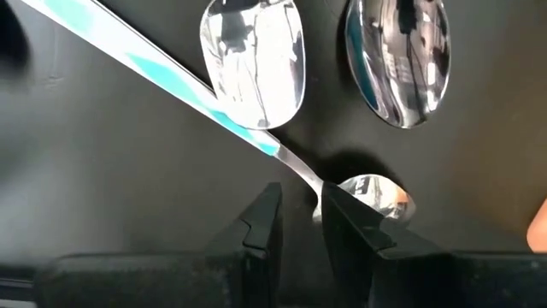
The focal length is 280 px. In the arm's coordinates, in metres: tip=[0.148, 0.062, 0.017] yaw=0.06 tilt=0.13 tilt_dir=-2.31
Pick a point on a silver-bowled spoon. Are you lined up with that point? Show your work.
Silver-bowled spoon: at (397, 35)
Going straight down, the gripper lands at: (300, 175)
Error right in the picture ≈ 0.029 m
Error up in the picture ≈ 0.060 m
Picture right, in the arm's axes = (cos(yaw), sin(yaw)) = (cos(0.06), sin(0.06)) = (0.998, 0.060)
Picture up, in the arm's axes = (-sin(yaw), cos(yaw)) = (-0.060, 0.998)
Move = error right * picture right + error up * picture up = 0.029 * (0.998, 0.060) + 0.060 * (-0.060, 0.998) = (0.025, 0.062) m
New position = tip + move = (0.148, 0.062) + (0.025, 0.062) = (0.173, 0.124) m
Length of the move = sqrt(0.025^2 + 0.062^2) = 0.067 m
Lined up (within 0.02 m)? 0.067 >= 0.02, so no
